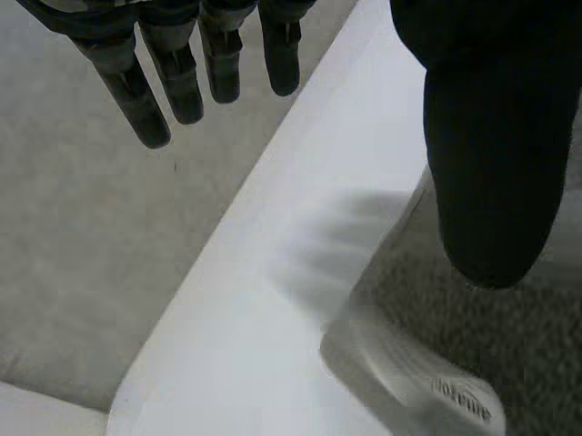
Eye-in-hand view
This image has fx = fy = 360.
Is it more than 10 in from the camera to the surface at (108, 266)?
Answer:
yes
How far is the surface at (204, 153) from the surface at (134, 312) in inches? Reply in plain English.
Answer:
Between the surface at (204, 153) and the surface at (134, 312), the distance is 10.1 in.
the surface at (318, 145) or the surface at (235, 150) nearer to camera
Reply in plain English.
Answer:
In the comparison between the surface at (318, 145) and the surface at (235, 150), the closer to the camera is the surface at (318, 145).
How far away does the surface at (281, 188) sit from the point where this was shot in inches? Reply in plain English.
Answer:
The surface at (281, 188) sits 17.8 in from the camera.
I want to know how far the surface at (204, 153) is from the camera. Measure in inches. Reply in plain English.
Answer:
The camera is separated from the surface at (204, 153) by 21.2 in.
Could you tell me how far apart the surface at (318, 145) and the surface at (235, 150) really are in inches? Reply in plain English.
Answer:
Straight-line distance, the surface at (318, 145) to the surface at (235, 150): 6.7 in.
